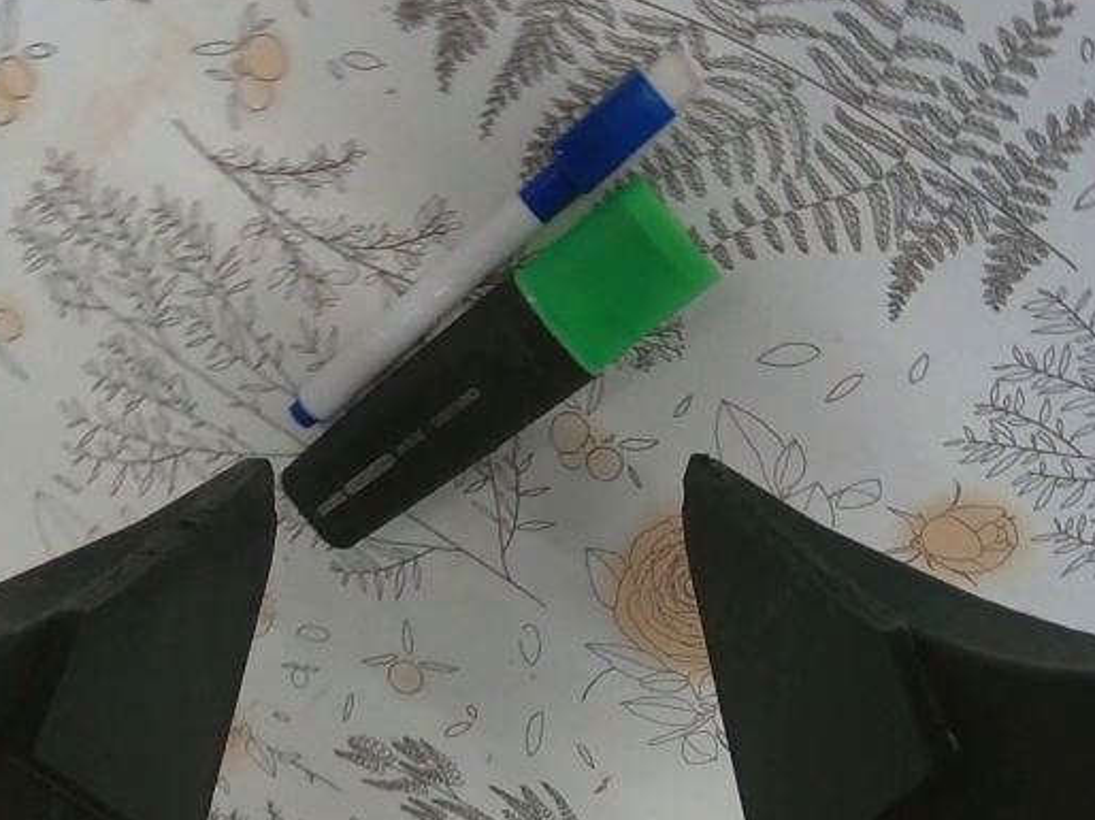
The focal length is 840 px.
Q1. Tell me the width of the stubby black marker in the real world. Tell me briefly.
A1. 26mm wide.

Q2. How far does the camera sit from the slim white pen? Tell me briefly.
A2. About 156mm from the camera.

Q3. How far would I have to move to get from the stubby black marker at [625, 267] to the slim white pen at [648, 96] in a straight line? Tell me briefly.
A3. Looks like 32mm.

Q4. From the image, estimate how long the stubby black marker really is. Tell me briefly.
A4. Maybe 103mm.

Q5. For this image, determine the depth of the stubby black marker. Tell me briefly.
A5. About 162mm.

